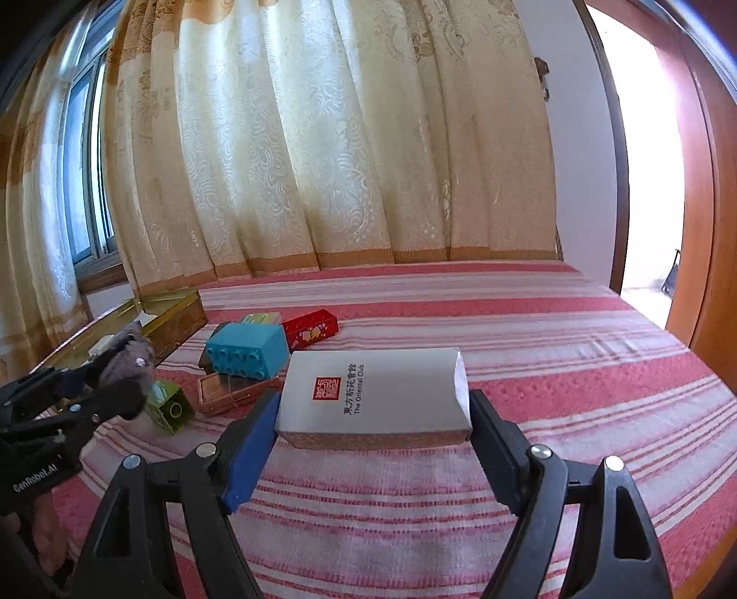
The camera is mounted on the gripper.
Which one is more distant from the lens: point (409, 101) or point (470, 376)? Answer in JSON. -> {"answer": "point (409, 101)"}
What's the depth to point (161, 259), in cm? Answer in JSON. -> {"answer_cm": 55.9}
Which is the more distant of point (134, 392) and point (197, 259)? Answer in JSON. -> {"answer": "point (197, 259)"}
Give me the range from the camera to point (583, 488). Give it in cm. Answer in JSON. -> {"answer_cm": 5.3}
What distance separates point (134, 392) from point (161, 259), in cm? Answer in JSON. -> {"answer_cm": 61.8}
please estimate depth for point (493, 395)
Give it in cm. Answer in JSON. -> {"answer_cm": 20.1}
